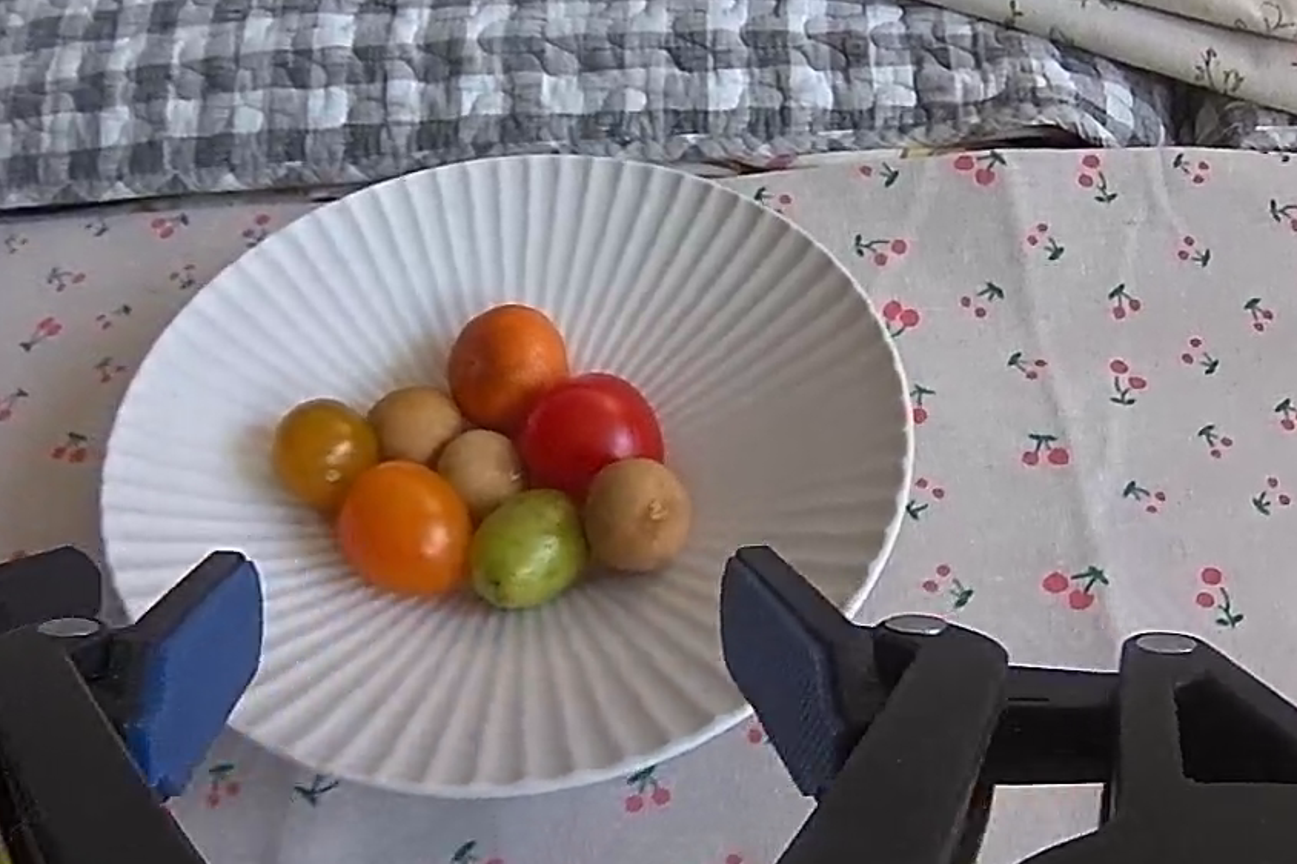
Q: Suppose wrapping paper unrolled sideways across the frame reached the orange tomato at (404, 528) first and the brown kiwi second. Which edge, right or left, did it start at?
A: Left.
Q: If a box is put right beside the red tomato at (593, 435) on its left-hand side in the picture, is it horizontally closer to the yellow tomato at (328, 454) than the red tomato at (593, 435) is?
A: Yes.
Q: Which has less clearance from the photo's bottom edge, the green fruit at (527, 551) or the orange mandarin at (509, 366)?
A: The green fruit.
Q: From the camera's view, which side of the orange tomato at (404, 528) should I push, left or right, to slide it toward the brown kiwi?
A: Left.
Q: With scissors working down from the picture's top, which of the brown kiwi or the orange mandarin at (509, 366) do they reach first?
A: The orange mandarin.
Q: From the camera's viewpoint, should the yellow tomato at (328, 454) be moved left or right to close the sideways gap to the green fruit at (527, 551)?
A: Right.
